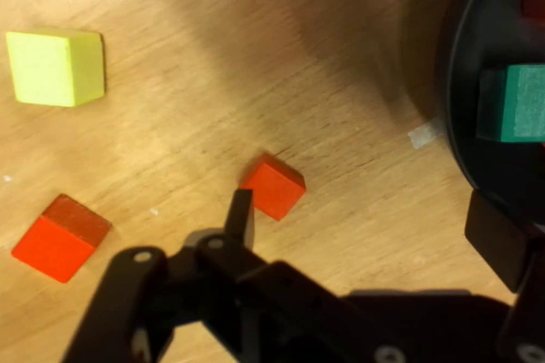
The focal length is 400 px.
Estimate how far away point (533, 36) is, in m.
0.222
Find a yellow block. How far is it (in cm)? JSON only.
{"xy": [56, 56], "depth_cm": 18.8}
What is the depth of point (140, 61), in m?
0.219
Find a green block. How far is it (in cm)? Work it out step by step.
Position in the image: (526, 91)
Opposite edges: (527, 64), (527, 142)
Size in the image = 142 - 64 = 78 px
Real size ~ 4.0 cm
Distance = focal length * real size / size in the image = 400 * 4.0 / 78 = 20.5 cm
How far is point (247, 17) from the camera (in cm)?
21.3
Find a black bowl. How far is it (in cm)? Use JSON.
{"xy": [490, 38], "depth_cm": 22.1}
